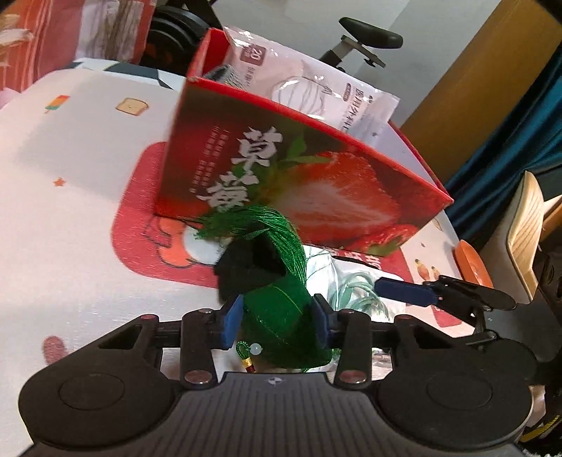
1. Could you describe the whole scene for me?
A black gripper reaches over a pale tabletop decorated with colourful printed shapes, holding a soft green item between its fingers. Just beyond it is an open red box with a strawberry print and crinkly clear plastic packaging inside. Part of a dark office-style chair can be seen in the background.
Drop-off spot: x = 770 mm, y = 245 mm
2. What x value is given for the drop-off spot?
The x value given for the drop-off spot is 770 mm.
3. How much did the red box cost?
The photo can't tell me that.
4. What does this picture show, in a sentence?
It shows a black gripper with a soft green object at its fingertips, next to an open red box on a patterned table.
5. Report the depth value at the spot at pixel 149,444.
It's 35 mm away.
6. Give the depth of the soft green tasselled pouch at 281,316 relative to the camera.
The depth is 149 mm.
